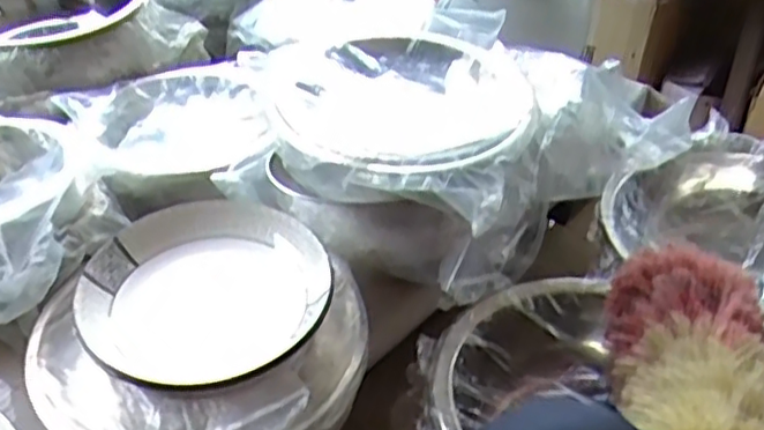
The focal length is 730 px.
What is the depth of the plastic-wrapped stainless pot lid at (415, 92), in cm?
69.2
